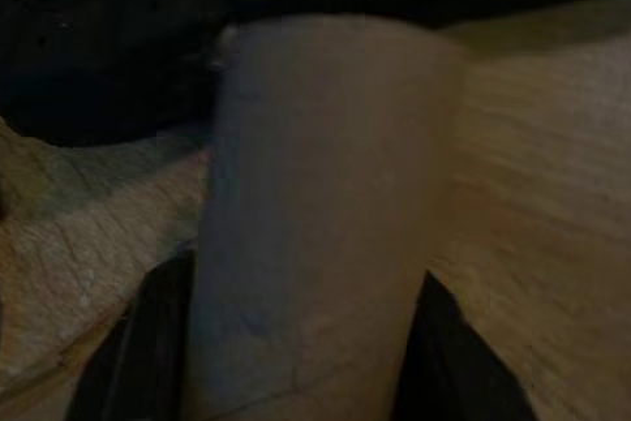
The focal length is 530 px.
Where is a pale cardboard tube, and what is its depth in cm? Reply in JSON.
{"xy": [334, 130], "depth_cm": 7.0}
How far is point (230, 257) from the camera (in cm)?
7.3
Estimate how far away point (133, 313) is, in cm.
7.8
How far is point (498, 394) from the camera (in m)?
0.07
